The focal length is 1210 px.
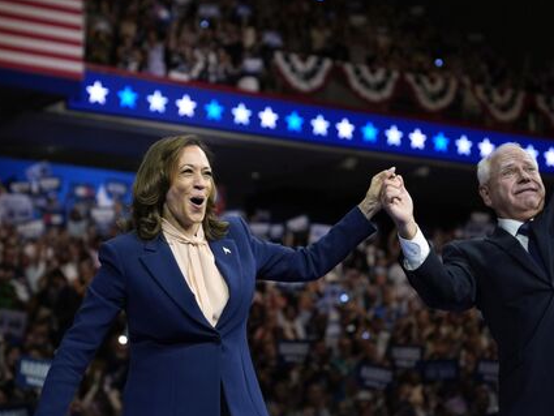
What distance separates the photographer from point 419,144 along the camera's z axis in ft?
54.6

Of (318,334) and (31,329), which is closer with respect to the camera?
(31,329)

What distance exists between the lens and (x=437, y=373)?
1111cm

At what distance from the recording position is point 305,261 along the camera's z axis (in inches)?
135

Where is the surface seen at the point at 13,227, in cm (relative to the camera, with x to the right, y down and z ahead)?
(-254, 19, 1168)

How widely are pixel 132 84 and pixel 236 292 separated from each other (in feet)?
38.1

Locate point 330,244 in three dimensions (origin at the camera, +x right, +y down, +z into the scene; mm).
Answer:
(152, 104, 3446)

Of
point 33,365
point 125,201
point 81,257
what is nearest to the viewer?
point 33,365

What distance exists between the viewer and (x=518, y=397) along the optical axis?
131 inches

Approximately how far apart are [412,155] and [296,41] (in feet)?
7.49

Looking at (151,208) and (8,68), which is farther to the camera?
(8,68)

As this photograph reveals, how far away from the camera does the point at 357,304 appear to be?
12.3m

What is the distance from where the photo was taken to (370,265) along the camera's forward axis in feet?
46.9

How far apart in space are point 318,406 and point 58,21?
5105mm

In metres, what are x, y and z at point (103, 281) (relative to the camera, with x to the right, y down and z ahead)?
(-0.46, 0.19, 3.18)

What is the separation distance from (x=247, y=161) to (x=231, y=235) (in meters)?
14.2

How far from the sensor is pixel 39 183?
13657mm

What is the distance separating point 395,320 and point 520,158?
9.10 meters

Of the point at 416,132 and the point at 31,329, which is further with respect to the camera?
the point at 416,132

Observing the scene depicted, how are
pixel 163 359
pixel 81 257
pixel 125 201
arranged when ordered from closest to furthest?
pixel 163 359 < pixel 81 257 < pixel 125 201

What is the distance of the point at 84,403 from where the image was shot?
872 centimetres

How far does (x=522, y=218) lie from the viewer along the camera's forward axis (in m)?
3.58

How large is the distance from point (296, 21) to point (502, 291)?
44.9 ft
